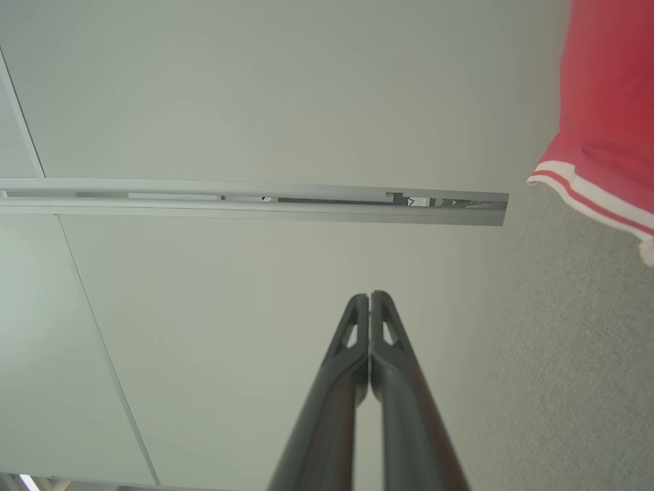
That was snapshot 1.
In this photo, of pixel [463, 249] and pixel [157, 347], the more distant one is pixel [157, 347].
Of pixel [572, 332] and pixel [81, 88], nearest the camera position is pixel [572, 332].
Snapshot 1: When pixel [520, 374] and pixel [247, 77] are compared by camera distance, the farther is pixel [247, 77].
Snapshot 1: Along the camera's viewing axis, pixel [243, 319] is 0.84 metres out.
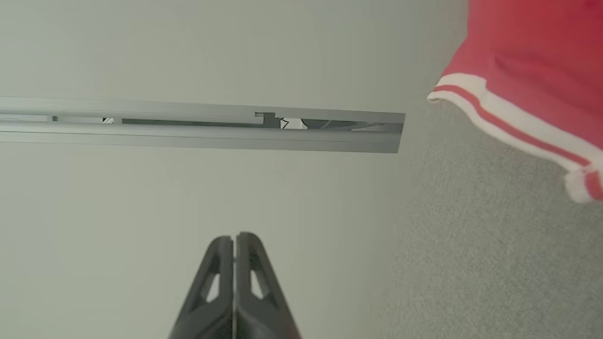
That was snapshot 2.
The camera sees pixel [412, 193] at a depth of 0.36 metres.
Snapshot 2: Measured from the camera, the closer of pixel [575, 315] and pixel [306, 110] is pixel [575, 315].
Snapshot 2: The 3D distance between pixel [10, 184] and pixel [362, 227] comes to 0.65 metres.
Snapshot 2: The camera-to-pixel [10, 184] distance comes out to 0.67 metres.
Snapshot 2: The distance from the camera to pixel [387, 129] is 0.74 metres.
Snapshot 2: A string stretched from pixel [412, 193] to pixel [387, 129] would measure 0.39 metres.
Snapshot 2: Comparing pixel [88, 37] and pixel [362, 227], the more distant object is pixel [362, 227].
